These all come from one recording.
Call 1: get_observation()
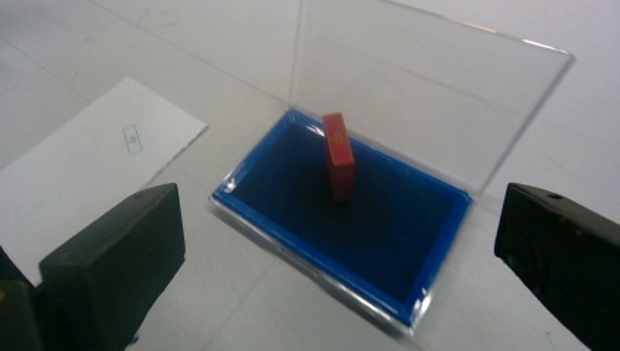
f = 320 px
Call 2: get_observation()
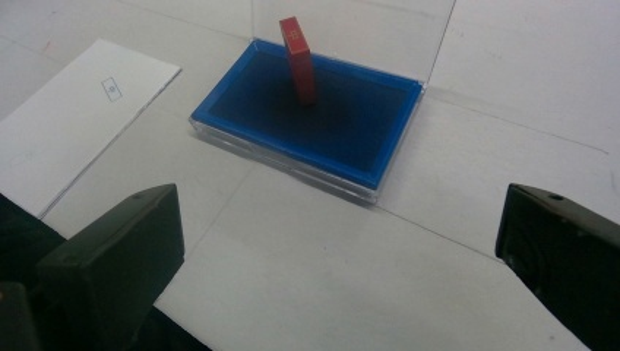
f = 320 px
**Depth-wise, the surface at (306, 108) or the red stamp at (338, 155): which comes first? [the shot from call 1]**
the red stamp at (338, 155)

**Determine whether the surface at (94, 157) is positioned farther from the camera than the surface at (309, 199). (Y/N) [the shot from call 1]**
Y

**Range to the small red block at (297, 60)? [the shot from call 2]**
17.6 cm

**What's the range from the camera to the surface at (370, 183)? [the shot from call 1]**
19.3 cm

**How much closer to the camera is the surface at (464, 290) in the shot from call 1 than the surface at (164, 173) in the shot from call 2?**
4.2 cm

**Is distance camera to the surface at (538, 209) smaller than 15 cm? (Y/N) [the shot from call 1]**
Y

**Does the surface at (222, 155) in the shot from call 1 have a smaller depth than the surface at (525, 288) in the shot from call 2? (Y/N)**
N

